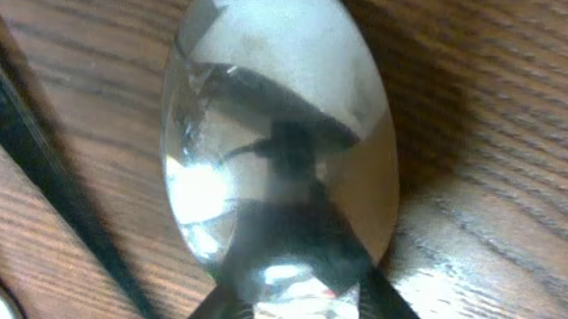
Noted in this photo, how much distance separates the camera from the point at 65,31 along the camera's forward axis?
0.291ft

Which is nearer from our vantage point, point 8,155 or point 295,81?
point 295,81

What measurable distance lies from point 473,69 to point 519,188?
0.028 m

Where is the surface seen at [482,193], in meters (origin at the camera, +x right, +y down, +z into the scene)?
(0.043, 0.007, 0.090)

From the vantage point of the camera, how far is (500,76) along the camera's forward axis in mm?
82

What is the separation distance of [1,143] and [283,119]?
71 mm

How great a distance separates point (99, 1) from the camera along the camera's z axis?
86mm

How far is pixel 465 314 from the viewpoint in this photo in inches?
3.92

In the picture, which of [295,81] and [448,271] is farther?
[448,271]

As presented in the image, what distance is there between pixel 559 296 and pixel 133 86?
10.7 centimetres

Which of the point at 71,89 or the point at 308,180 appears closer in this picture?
the point at 308,180

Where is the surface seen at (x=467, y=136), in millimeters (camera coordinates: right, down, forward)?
(38, -5, 86)

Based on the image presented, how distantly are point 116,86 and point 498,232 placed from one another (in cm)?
8.9

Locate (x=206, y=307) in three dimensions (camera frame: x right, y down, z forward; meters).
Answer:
(-0.013, 0.026, 0.076)

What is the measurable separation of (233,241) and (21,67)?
61 mm

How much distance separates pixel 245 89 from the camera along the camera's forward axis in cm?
6.8

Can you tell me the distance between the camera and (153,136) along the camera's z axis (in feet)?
0.308

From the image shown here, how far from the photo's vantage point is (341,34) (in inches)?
2.71

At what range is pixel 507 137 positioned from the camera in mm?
86

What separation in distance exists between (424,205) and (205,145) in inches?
1.97

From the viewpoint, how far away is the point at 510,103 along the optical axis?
84 millimetres
